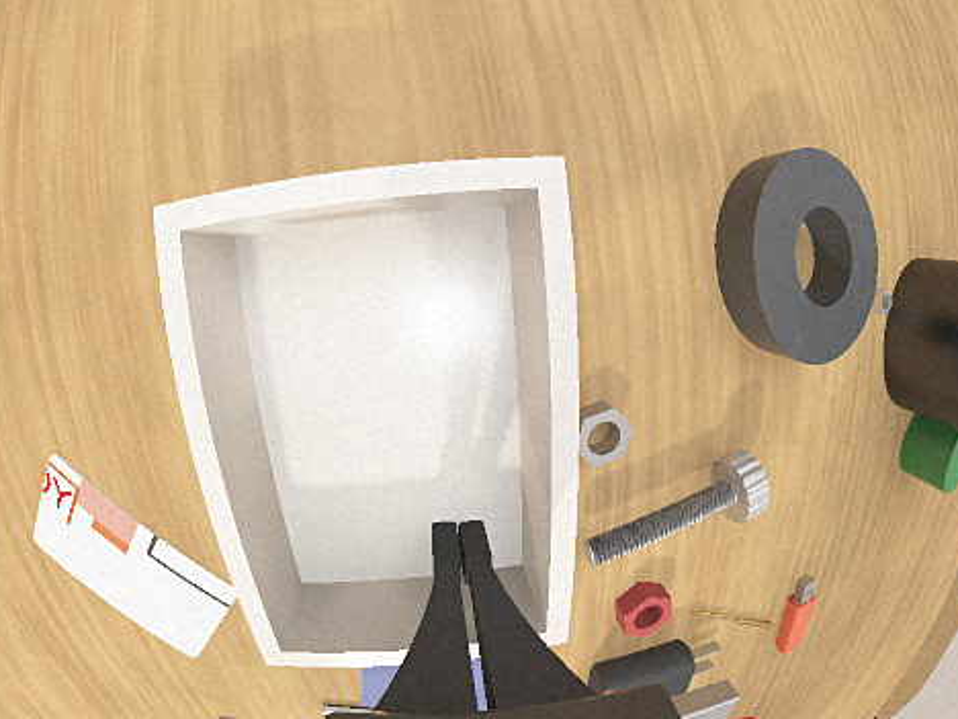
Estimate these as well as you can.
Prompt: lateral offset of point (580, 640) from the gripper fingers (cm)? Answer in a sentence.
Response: The lateral shift required before the jaws line up with point (580, 640) is 5.0 cm to the right.

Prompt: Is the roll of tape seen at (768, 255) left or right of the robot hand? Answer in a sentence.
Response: The roll of tape seen at (768, 255) lies to the gripper's right.

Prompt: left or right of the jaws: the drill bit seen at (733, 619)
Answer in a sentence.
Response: Relative to the gripper, the drill bit seen at (733, 619) is on the right.

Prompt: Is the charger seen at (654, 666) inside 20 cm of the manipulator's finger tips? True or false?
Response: True

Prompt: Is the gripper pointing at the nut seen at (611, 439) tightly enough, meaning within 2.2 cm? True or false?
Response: False

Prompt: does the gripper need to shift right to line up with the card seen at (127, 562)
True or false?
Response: False

